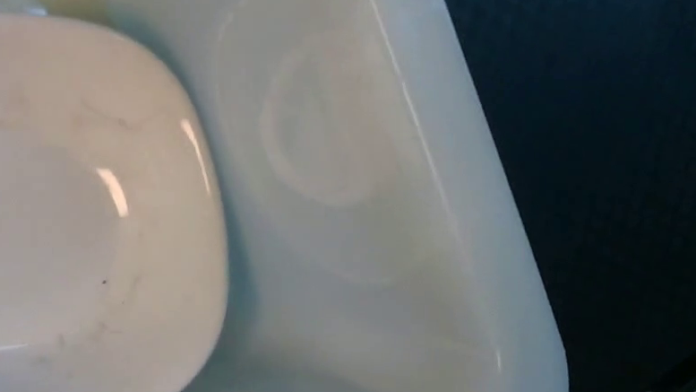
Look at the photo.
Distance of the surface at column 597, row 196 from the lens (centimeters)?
37.4

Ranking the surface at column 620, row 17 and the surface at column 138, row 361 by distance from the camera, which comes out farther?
surface at column 620, row 17

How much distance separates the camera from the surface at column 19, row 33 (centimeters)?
24.1

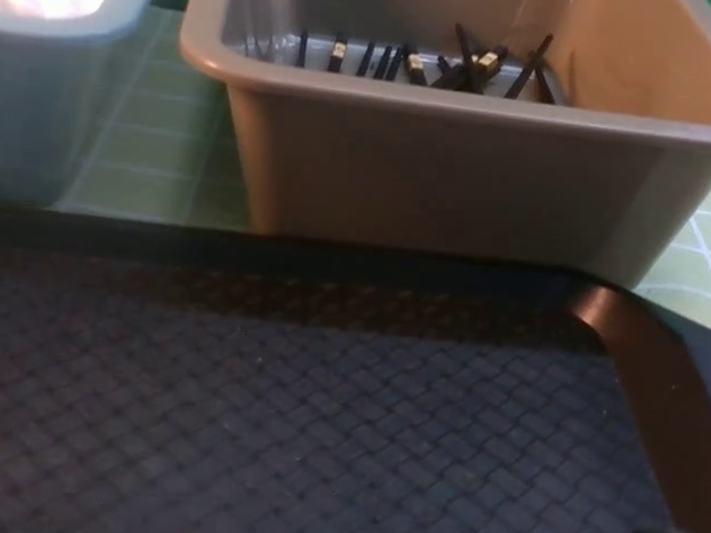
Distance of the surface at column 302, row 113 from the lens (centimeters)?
34.6

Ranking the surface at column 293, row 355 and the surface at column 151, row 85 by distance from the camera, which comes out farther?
surface at column 151, row 85

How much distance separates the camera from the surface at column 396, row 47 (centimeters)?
57.9

